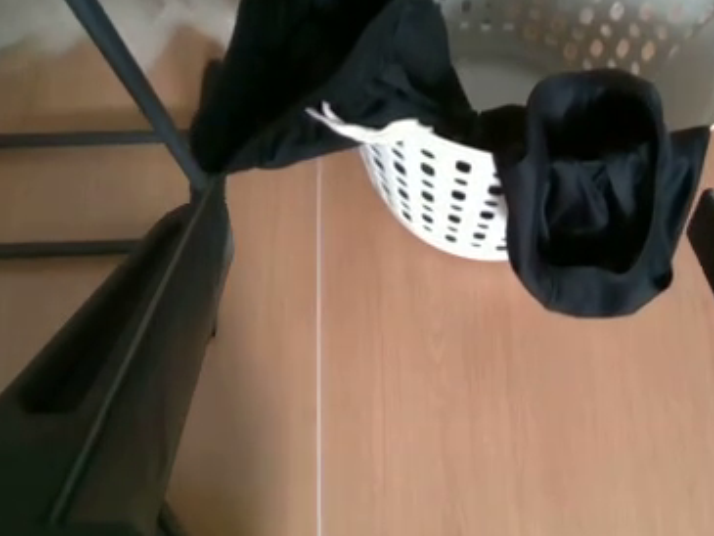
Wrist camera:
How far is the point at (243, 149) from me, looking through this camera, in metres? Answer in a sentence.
It's about 0.550 m away.
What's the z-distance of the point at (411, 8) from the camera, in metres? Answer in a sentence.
The point at (411, 8) sits about 0.493 m away.
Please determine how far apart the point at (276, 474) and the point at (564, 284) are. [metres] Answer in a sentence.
It's about 0.411 m.
